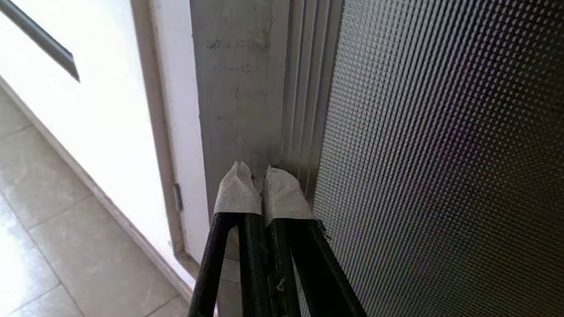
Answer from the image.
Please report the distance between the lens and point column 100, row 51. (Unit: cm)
106.2 cm from the camera.
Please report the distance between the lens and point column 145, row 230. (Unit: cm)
149.7 cm from the camera.
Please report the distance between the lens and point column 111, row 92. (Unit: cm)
113.1 cm from the camera.
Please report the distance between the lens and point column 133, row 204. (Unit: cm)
147.9 cm from the camera.
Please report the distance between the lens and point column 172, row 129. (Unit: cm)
105.7 cm from the camera.
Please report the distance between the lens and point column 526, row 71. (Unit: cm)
24.0 cm from the camera.
